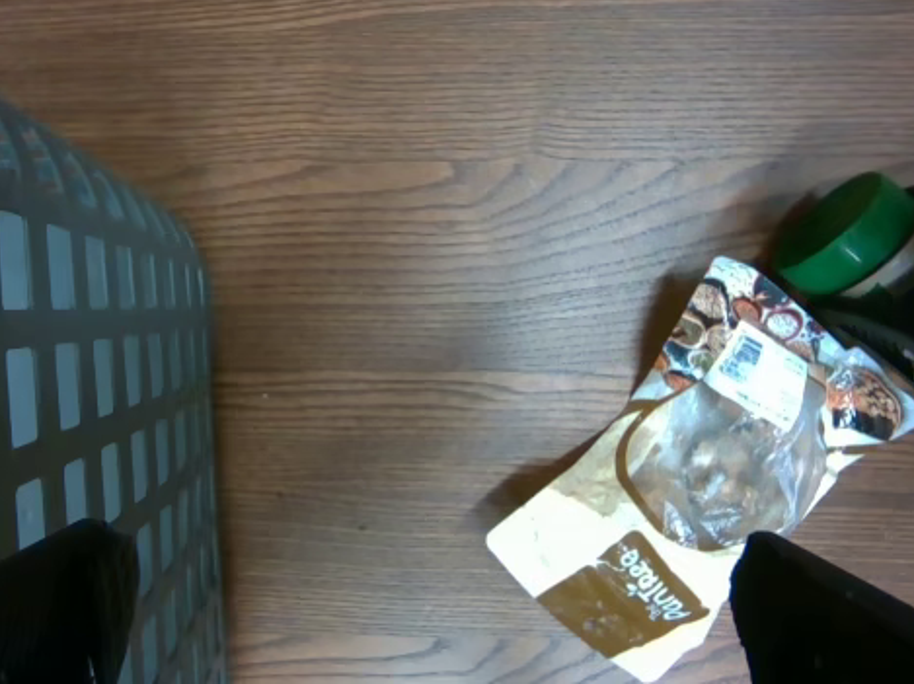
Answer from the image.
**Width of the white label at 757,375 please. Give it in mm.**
47 millimeters.

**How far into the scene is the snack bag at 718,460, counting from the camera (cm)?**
33.6 centimeters.

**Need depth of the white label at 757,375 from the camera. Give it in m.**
0.320 meters.

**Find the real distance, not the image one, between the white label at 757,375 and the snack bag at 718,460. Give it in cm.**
5.1 centimeters.

